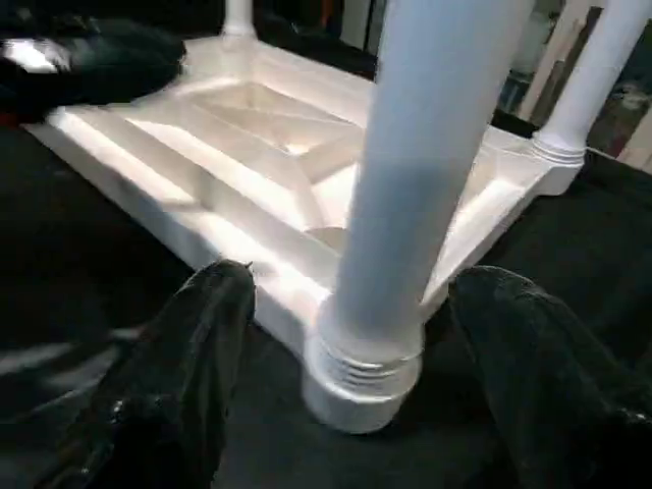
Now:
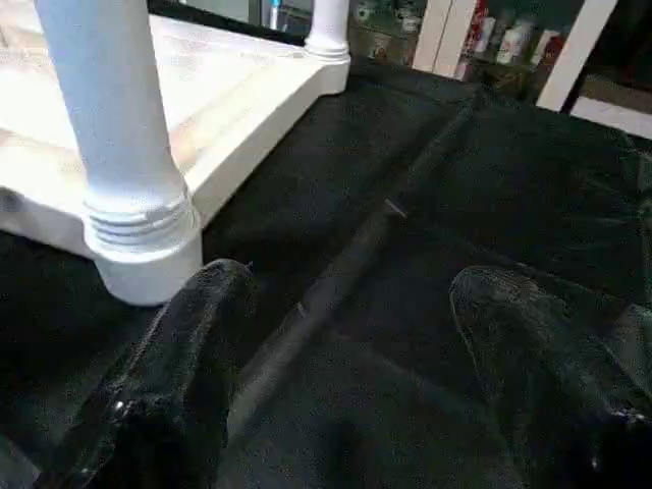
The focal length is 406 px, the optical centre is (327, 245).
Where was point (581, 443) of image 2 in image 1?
on the gripper
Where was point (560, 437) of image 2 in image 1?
on the gripper
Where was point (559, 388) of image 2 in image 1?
on the gripper
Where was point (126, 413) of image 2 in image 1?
on the gripper
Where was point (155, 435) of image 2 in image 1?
on the gripper
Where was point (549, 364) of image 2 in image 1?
on the gripper
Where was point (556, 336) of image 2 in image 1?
on the gripper
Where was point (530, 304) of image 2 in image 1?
on the gripper
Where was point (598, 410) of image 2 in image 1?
on the gripper
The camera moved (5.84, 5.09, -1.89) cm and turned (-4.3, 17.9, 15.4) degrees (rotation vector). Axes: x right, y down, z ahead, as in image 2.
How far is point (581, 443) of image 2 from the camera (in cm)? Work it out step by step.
Match in image 1: it moves with the camera, so can't triangulate
Estimated depth ≈ 6.0 cm
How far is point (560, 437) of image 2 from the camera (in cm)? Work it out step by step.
Match in image 1: it moves with the camera, so can't triangulate
Estimated depth ≈ 6.5 cm
